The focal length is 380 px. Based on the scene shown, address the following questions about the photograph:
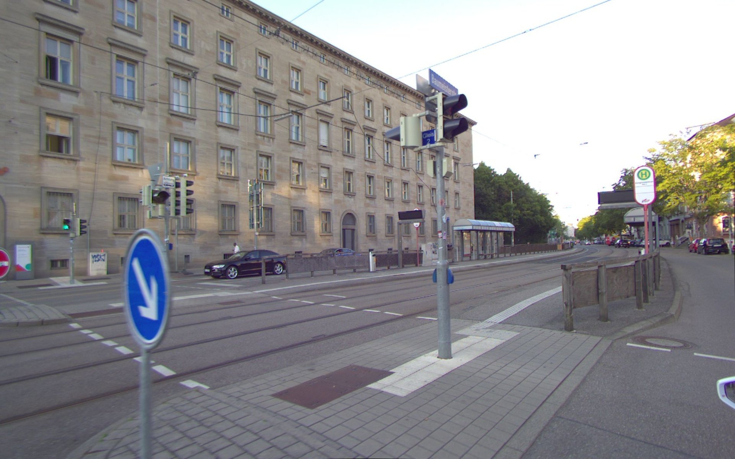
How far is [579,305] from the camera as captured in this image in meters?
6.62

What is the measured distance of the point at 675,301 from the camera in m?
8.56

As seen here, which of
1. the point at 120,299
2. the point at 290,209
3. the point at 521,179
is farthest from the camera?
the point at 521,179

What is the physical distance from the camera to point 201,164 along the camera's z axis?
27.3 meters

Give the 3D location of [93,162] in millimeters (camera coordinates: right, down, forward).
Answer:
(-16430, -3962, 22387)

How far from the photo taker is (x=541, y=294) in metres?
9.85

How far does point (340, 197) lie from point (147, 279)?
119 feet

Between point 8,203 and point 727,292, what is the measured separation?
30368mm

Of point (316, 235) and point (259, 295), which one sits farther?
point (316, 235)

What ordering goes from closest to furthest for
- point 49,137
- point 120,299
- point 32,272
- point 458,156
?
point 120,299 → point 32,272 → point 49,137 → point 458,156

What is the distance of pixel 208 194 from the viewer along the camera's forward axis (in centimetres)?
2767

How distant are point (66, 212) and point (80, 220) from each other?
2.74ft

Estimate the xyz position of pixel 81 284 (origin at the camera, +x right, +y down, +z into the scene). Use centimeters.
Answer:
(-1326, 232, 1731)

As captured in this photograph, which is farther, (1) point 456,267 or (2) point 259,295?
(1) point 456,267

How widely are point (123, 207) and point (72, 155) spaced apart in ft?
12.5

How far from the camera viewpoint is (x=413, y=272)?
58.9ft

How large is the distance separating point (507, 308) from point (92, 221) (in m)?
24.1

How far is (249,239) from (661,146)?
1940 inches

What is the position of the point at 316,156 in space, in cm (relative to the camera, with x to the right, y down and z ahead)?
(-515, -690, 3574)

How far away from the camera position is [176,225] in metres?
26.0

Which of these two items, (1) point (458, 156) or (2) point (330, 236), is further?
(1) point (458, 156)

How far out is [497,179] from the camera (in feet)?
237

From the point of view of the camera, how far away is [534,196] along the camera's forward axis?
3051 inches
